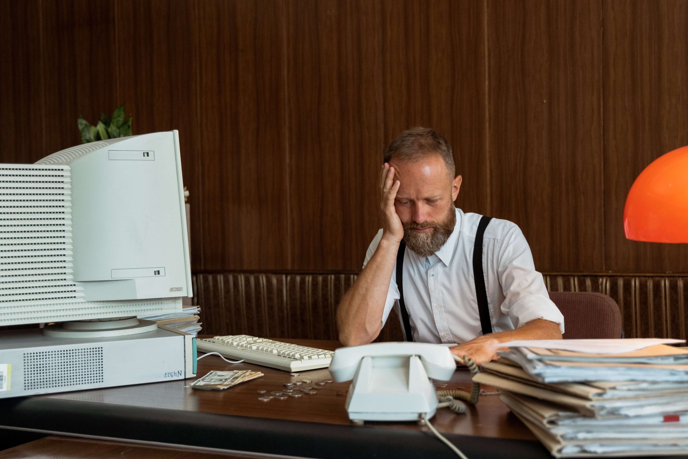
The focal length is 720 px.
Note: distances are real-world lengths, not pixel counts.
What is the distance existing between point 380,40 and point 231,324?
6.38ft

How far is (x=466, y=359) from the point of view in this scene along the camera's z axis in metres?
1.28

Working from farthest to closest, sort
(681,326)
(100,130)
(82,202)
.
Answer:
(100,130) → (681,326) → (82,202)

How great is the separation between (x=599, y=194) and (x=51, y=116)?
12.0 ft

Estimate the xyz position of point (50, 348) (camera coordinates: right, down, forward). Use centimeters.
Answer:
(-67, 27, 167)

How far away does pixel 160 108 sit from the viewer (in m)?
4.70

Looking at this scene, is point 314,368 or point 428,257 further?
point 428,257

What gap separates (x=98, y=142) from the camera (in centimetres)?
185

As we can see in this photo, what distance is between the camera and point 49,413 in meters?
1.55

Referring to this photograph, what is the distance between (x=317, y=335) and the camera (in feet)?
13.8

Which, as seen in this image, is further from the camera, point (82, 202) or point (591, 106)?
point (591, 106)

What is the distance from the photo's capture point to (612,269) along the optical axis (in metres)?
3.58

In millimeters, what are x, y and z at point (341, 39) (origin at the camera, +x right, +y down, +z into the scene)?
(-11, -1105, 4203)

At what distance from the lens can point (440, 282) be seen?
2.49 m

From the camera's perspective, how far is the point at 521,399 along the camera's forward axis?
1202mm

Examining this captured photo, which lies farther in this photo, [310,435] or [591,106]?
[591,106]

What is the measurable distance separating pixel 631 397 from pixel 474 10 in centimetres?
317

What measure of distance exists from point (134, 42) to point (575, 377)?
14.2 ft

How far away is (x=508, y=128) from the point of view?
150 inches

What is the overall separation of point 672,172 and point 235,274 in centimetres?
350

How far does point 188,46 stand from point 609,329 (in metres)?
3.33

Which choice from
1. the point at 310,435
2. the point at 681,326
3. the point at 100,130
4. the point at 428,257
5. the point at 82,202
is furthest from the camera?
the point at 100,130

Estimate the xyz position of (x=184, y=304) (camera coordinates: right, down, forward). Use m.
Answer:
(-0.87, 0.41, 3.96)
